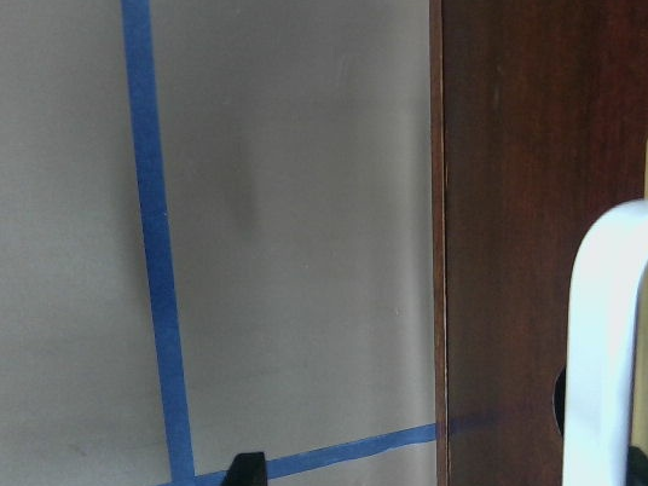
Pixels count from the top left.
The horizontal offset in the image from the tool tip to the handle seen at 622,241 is 4 centimetres right.
